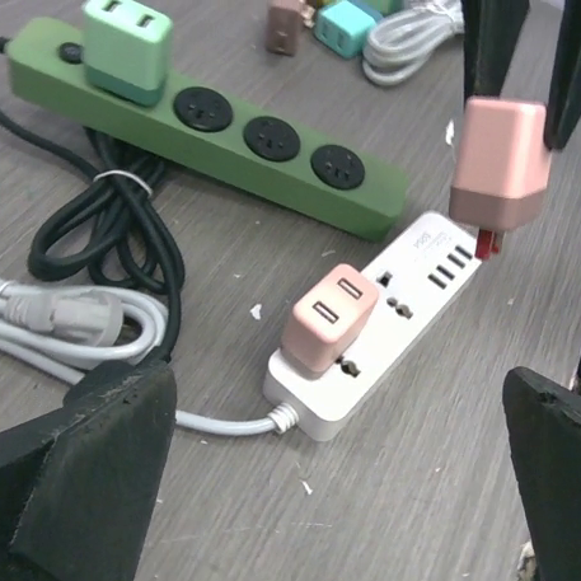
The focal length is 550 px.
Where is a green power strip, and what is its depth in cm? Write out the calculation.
Position in the image: (206, 130)
Edges: (6, 45), (401, 212)
Size in the image = √((401 − 6)² + (212 − 45)²) = 429 px
Actual size ≈ 24.8 cm
Distance = focal length × actual size / size in the image = 550 × 24.8 / 429 = 31.8 cm
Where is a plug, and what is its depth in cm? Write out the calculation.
Position in the image: (502, 159)
Edges: (487, 258), (513, 101)
Size in the image = √((513 − 487)² + (258 − 101)²) = 159 px
Actual size ≈ 6.1 cm
Distance = focal length × actual size / size in the image = 550 × 6.1 / 159 = 21.1 cm
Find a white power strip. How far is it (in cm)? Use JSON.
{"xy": [420, 272], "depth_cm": 32.4}
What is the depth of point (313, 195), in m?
0.343
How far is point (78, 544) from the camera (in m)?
0.094
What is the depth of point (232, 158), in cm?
33.1
